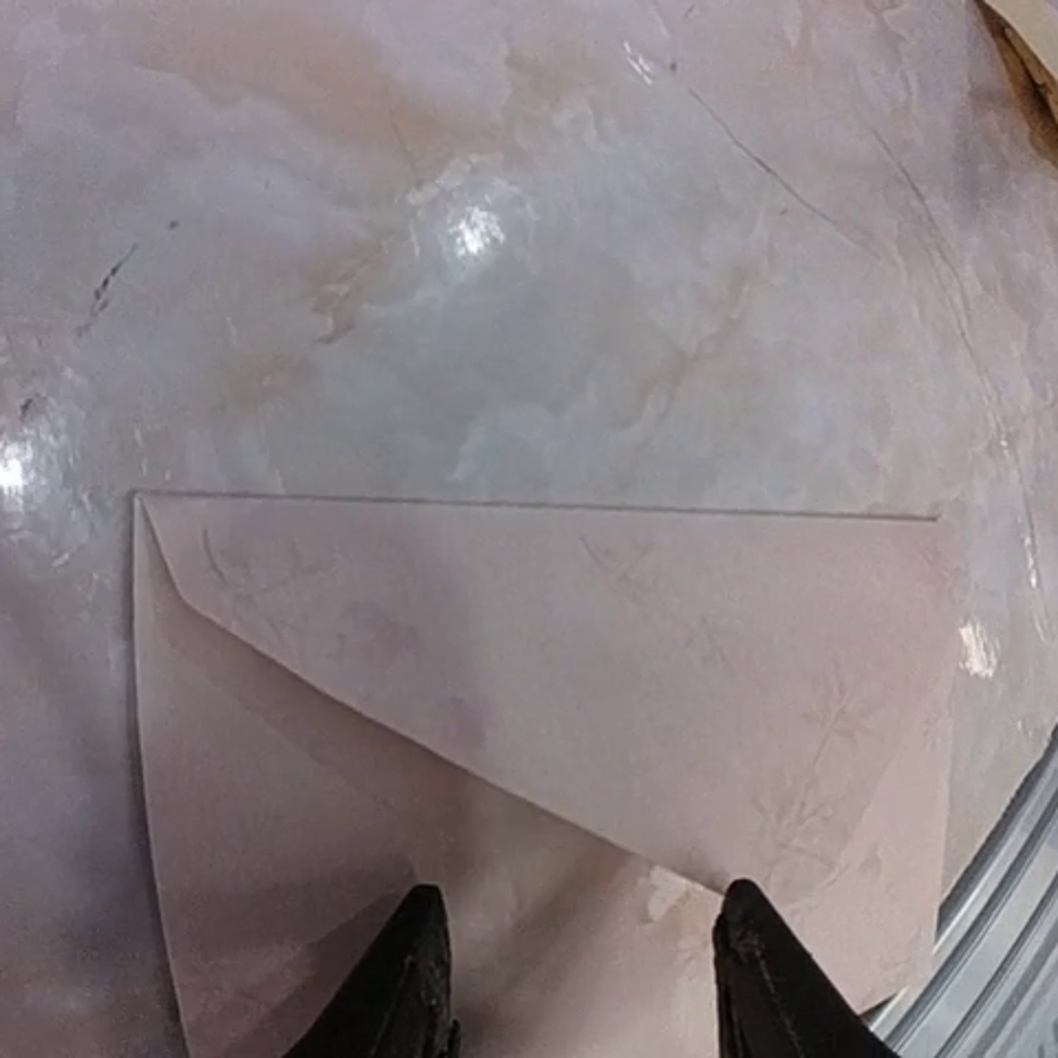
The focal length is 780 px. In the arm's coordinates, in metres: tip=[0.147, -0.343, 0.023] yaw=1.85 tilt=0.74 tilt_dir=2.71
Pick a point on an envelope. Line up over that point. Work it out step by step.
Envelope: pixel (578, 717)
Going straight down, the gripper lands at: (523, 878)
Error right in the image ≈ 0.009 m
Error up in the image ≈ 0.024 m
Image right, in the arm's axes = (cos(yaw), sin(yaw)) = (cos(1.85), sin(1.85)) = (-0.276, 0.961)
Image up, in the arm's axes = (-sin(yaw), cos(yaw)) = (-0.961, -0.276)
Move = error right · image right + error up · image up = 0.009 · (-0.276, 0.961) + 0.024 · (-0.961, -0.276) = (-0.026, 0.002) m
Target = tip + move = (0.147, -0.343) + (-0.026, 0.002) = (0.121, -0.341) m
Distance to move = √((-0.026)² + 0.002²) = 0.026 m
Lined up before moving (within 0.02 m)? 0.026 ≥ 0.02, so no
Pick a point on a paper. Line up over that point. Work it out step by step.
Paper: pixel (1039, 34)
Going straight down, the gripper lands at: (523, 878)
Error right in the image ≈ 0.251 m
Error up in the image ≈ 0.279 m
Image right, in the arm's axes = (cos(yaw), sin(yaw)) = (cos(1.85), sin(1.85)) = (-0.276, 0.961)
Image up, in the arm's axes = (-sin(yaw), cos(yaw)) = (-0.961, -0.276)
Move = error right · image right + error up · image up = 0.251 · (-0.276, 0.961) + 0.279 · (-0.961, -0.276) = (-0.337, 0.164) m
Target = tip + move = (0.147, -0.343) + (-0.337, 0.164) = (-0.190, -0.179) m
Distance to move = √((-0.337)² + 0.164²) = 0.375 m
Lined up before moving (within 0.02 m)? 0.375 ≥ 0.02, so no
